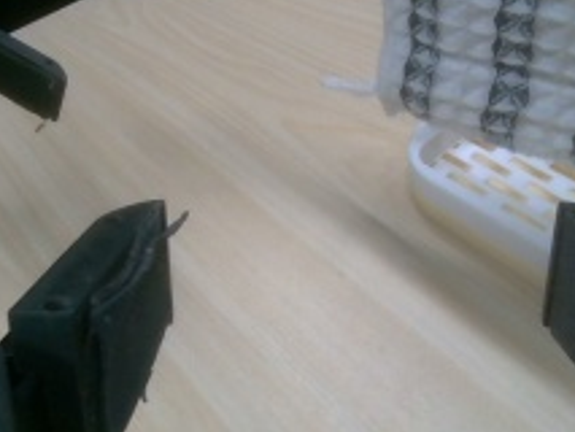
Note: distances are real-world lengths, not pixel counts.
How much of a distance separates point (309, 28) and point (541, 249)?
257 millimetres

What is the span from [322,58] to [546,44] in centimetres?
21.9

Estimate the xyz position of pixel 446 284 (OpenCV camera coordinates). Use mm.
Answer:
(69, 30, 253)

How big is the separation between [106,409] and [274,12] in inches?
16.21

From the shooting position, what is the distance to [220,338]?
255 millimetres

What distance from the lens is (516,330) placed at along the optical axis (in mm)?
232

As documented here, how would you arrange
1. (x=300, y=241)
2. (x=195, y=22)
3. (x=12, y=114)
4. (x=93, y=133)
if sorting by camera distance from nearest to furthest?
(x=300, y=241)
(x=93, y=133)
(x=12, y=114)
(x=195, y=22)

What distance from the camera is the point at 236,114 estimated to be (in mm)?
361

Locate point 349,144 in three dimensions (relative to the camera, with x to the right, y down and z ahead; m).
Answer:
(0.035, -0.040, 0.325)

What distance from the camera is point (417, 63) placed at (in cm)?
22.0

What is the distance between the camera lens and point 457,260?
0.26m

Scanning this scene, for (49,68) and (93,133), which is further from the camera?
(93,133)

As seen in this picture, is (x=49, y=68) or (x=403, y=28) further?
(x=49, y=68)

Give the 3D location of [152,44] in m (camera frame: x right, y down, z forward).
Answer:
(-0.101, -0.130, 0.441)

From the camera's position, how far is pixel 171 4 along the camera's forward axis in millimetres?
483

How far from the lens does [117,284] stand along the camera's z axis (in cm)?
7.6

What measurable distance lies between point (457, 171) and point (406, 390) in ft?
0.36

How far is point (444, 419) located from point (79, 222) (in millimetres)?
212

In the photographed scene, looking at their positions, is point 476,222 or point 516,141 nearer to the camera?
point 516,141

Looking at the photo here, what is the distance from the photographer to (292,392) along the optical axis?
23.2 centimetres

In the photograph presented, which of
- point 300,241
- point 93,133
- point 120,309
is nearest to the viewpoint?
point 120,309

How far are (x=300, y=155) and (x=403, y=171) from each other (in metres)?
0.06

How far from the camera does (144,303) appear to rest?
0.273ft
